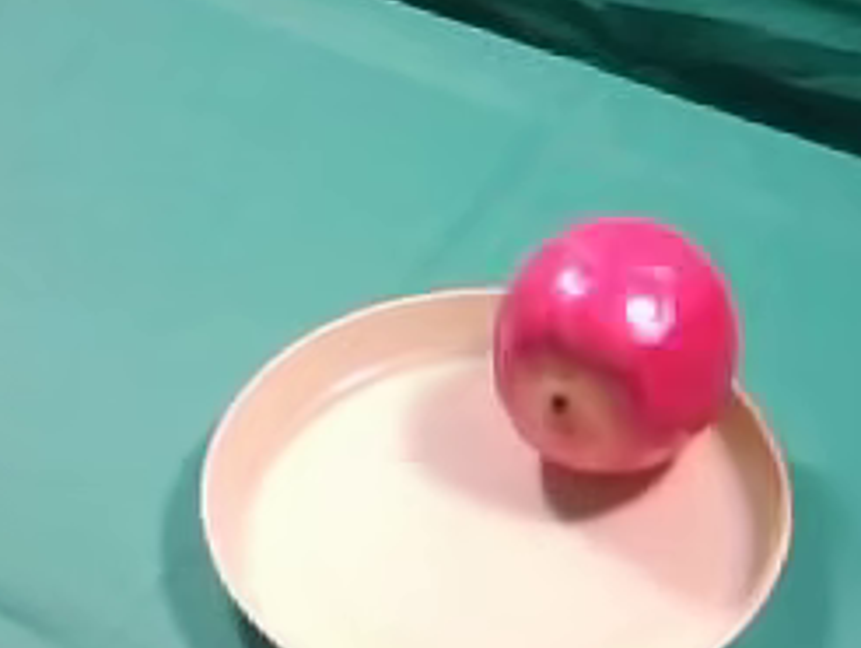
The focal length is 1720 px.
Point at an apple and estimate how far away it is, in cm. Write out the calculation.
Location: (617, 348)
Opposite edges: (617, 218), (617, 474)
Span in pixels = 474 − 218 = 256 px
True span ≈ 7.6 cm
Distance from the camera = focal length × true span / span in pixels = 1720 × 7.6 / 256 = 51.1 cm
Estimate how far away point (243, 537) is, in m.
0.52
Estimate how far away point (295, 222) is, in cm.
65.0
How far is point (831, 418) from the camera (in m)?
0.59
